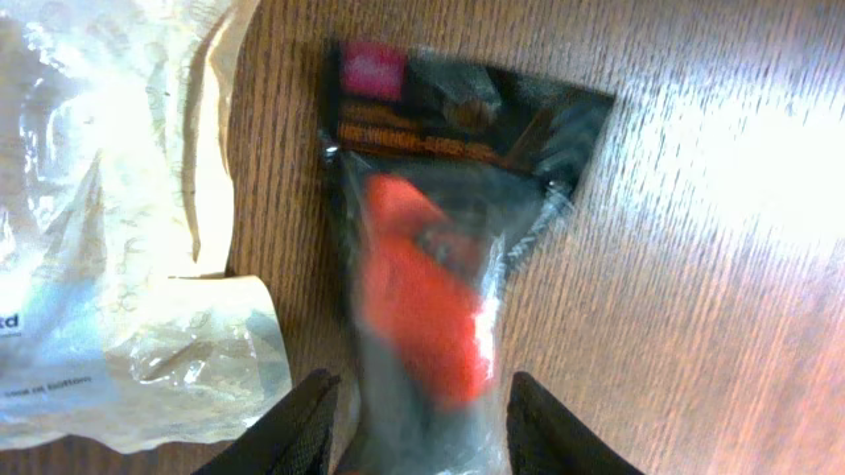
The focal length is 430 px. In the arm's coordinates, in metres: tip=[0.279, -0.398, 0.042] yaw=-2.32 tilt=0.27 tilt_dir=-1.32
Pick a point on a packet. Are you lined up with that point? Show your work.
Packet: at (458, 139)
Where the gripper would land: (404, 340)
Gap right in the picture ≈ 0.018 m
Gap up in the picture ≈ 0.055 m
Picture right, in the arm's axes = (cos(yaw), sin(yaw)) = (cos(-2.32), sin(-2.32)) = (-0.681, -0.732)
Picture up, in the arm's axes = (-sin(yaw), cos(yaw)) = (0.732, -0.681)
Move = gap right · picture right + gap up · picture up = 0.018 · (-0.681, -0.732) + 0.055 · (0.732, -0.681) = (0.028, -0.051) m
Goal = tip + move = (0.279, -0.398) + (0.028, -0.051) = (0.307, -0.449) m
Length of the move = √(0.028² + (-0.051)²) = 0.058 m
Lined up (within 0.02 m)? 0.058 ≥ 0.02, so no
